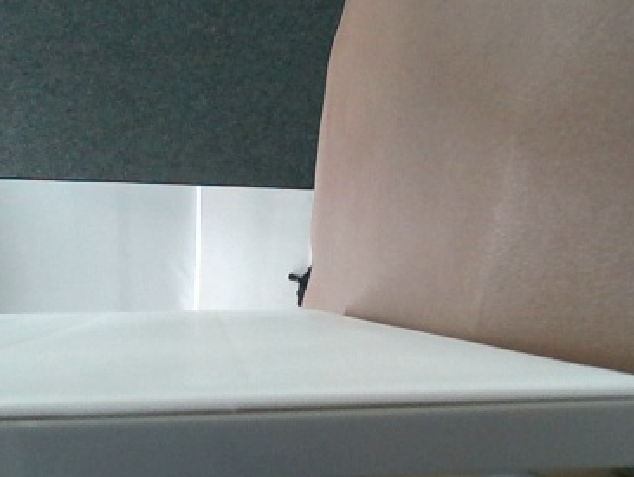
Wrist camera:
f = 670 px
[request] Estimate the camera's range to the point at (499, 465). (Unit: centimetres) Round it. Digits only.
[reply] 10
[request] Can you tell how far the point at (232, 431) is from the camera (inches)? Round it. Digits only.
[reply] 4
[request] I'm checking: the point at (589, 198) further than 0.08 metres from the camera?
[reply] Yes
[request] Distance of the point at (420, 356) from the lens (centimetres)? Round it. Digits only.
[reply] 15
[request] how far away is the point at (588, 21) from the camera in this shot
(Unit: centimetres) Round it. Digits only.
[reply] 18
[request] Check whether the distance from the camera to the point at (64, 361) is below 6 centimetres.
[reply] No
